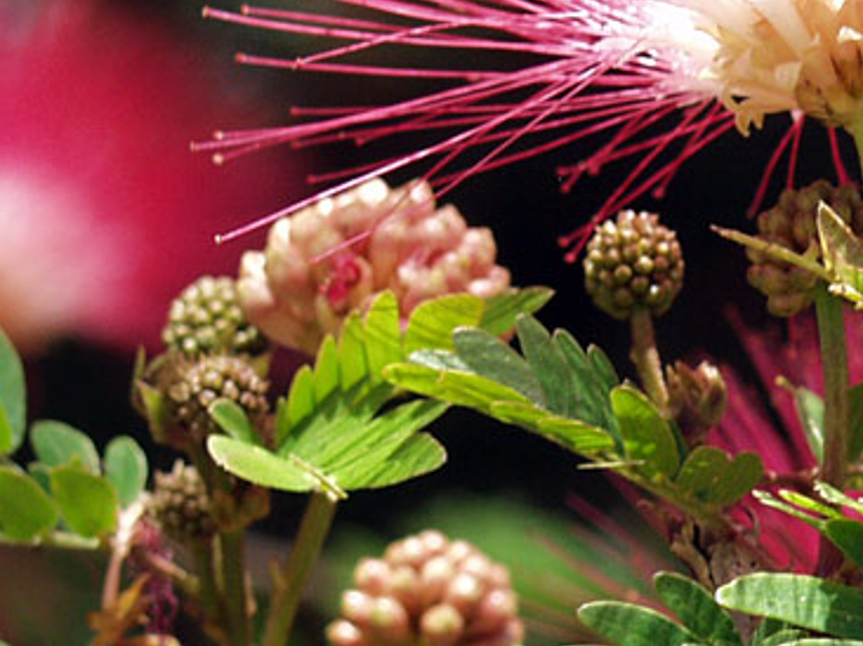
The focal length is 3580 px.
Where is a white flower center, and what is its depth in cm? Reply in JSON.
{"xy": [819, 10], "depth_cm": 19.7}
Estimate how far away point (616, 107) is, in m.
0.21
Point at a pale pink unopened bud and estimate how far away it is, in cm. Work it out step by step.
Pixel: (361, 260)
Endpoints: (241, 288), (489, 232)
Apparent size = sqrt((489 - 241)**2 + (288 - 232)**2) = 254 px
Physical size ~ 1.5 cm
Distance from the camera = focal length * physical size / apparent size = 3580 * 1.5 / 254 = 21.1 cm
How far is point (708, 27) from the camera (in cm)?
20.2
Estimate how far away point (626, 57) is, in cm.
20.4
